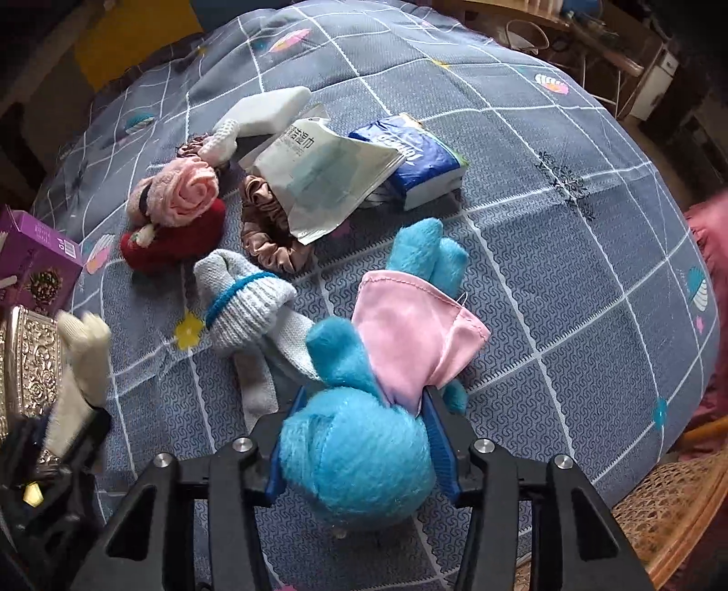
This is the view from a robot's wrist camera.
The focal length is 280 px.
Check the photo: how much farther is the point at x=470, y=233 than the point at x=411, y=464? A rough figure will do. 81 mm
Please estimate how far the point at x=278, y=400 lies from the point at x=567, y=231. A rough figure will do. 226 mm
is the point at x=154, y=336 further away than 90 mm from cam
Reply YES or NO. YES
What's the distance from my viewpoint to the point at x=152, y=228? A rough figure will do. 163 mm
